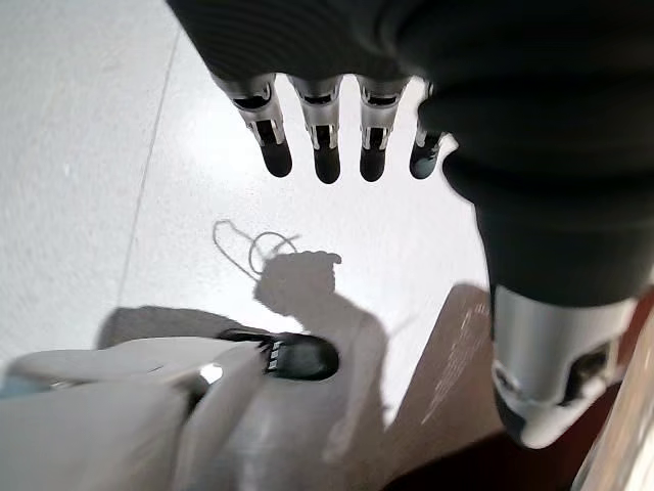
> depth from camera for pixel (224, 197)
Maybe 21.0 in.
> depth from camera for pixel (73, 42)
Maybe 20.1 in.
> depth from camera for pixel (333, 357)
Maybe 20.5 in.
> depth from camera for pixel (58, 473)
Maybe 5.5 in.
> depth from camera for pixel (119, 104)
Maybe 20.4 in.
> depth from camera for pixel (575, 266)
Maybe 2.4 in.
